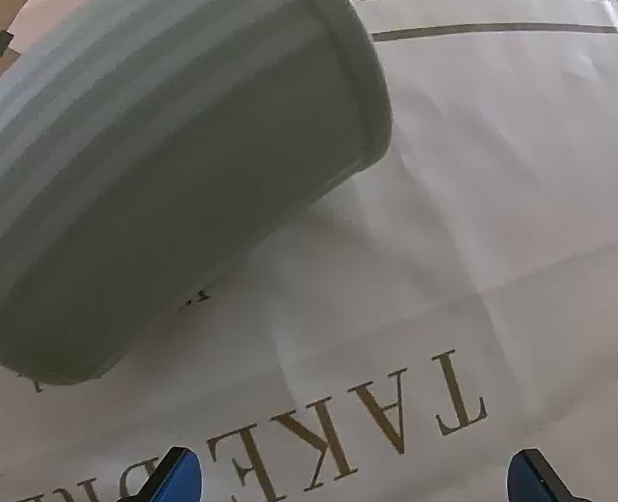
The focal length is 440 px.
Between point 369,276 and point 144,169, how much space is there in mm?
91

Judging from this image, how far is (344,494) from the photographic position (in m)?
0.13

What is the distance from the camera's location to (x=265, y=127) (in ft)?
0.27

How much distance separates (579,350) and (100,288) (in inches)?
6.50

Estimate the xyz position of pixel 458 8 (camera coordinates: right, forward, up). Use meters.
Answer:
(0.063, 0.171, 0.115)

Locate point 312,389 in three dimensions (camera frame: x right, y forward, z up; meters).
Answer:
(0.001, 0.140, -0.045)

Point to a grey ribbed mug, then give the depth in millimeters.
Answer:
(150, 179), 77 millimeters

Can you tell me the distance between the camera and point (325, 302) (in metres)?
0.14

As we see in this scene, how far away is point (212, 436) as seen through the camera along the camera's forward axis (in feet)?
0.44

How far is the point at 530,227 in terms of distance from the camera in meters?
0.15

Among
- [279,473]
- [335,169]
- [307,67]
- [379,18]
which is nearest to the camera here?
[307,67]

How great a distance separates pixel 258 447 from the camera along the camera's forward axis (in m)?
0.14

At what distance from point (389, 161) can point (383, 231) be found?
0.086 feet

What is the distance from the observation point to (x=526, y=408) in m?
0.14

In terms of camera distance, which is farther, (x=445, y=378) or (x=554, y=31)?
(x=554, y=31)

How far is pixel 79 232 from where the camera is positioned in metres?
0.07
